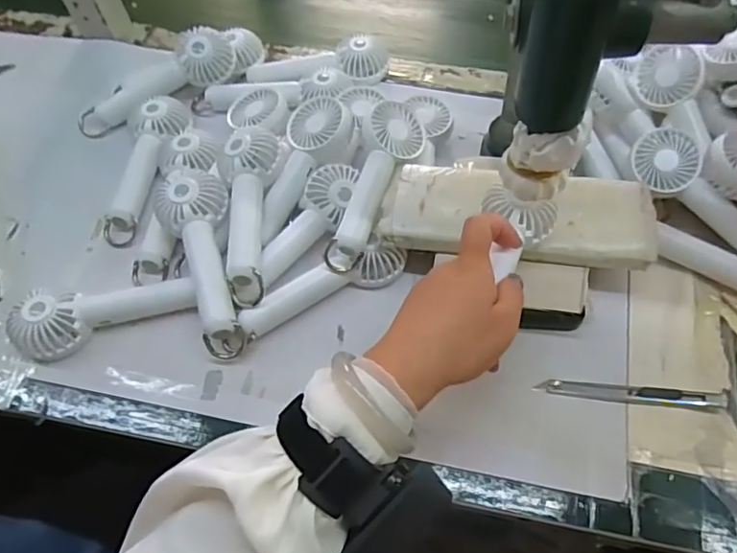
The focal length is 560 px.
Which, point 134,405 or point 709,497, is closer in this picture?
point 709,497

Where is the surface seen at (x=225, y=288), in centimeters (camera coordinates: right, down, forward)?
(-10.9, 0.9, 44.9)

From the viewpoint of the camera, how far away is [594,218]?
425mm

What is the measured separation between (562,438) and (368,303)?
18.4cm

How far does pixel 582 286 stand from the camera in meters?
0.420

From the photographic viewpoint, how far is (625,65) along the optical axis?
0.488 metres

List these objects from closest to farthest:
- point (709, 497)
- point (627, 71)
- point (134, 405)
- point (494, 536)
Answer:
1. point (709, 497)
2. point (134, 405)
3. point (627, 71)
4. point (494, 536)

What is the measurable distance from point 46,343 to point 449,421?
0.307 metres

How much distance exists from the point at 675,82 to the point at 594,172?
10.1cm

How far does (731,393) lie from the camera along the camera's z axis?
0.397 meters

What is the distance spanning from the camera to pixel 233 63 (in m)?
0.598

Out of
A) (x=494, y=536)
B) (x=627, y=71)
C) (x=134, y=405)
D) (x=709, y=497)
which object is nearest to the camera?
(x=709, y=497)

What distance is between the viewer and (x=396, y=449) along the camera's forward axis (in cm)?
32.2

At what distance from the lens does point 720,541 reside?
1.157 feet

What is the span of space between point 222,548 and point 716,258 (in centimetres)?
42.5

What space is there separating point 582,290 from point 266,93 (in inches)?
13.75

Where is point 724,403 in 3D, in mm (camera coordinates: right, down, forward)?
(260, 94, 392)

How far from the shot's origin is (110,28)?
65.0cm

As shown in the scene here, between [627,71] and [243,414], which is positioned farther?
[627,71]

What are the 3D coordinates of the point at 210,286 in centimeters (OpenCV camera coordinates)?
(-11.8, 0.7, 43.9)

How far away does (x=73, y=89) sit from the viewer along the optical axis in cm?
62.8

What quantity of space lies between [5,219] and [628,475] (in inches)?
22.50
